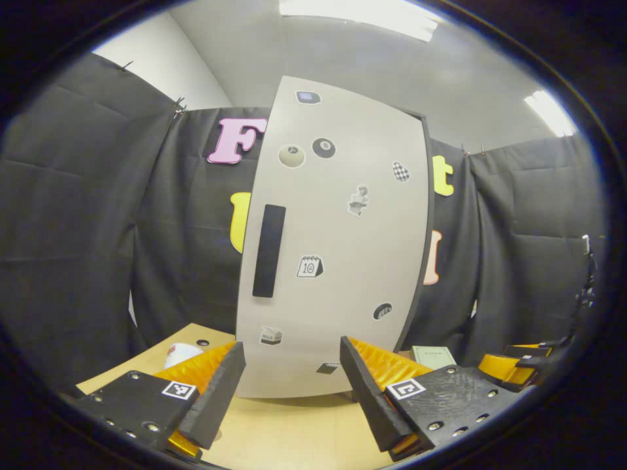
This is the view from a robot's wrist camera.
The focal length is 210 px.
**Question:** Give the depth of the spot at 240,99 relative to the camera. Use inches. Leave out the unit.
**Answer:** 90.6

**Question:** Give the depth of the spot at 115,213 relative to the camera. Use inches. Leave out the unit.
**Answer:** 24.8

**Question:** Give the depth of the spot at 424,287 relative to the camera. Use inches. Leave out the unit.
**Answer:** 36.2

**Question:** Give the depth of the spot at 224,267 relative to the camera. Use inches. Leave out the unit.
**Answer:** 34.3

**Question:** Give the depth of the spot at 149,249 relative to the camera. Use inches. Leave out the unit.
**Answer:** 32.6

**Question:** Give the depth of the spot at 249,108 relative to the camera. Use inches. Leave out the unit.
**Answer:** 36.4

